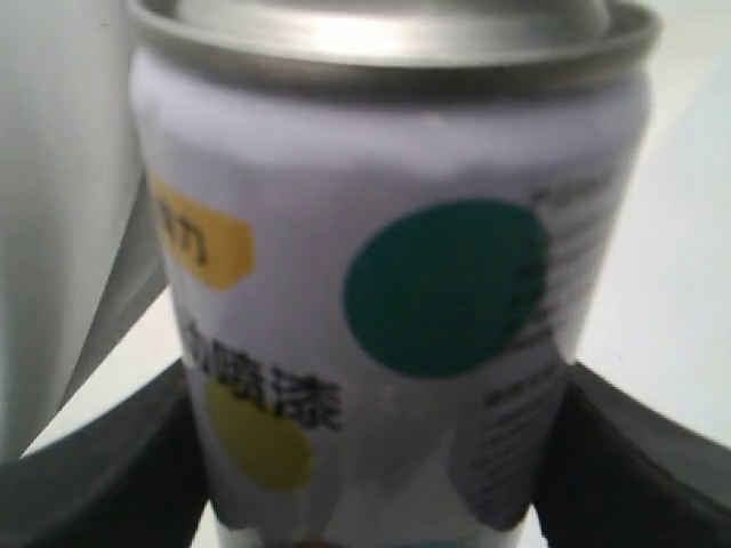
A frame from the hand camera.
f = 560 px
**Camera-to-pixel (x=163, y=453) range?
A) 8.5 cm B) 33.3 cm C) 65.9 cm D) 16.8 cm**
A

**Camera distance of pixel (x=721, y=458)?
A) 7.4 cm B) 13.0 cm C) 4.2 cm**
A

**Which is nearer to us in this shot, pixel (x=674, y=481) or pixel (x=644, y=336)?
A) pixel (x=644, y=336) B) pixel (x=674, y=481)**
B

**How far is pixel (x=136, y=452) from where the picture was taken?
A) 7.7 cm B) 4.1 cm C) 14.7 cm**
A

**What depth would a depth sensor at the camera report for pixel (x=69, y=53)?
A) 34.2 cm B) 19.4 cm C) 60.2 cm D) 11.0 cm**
C

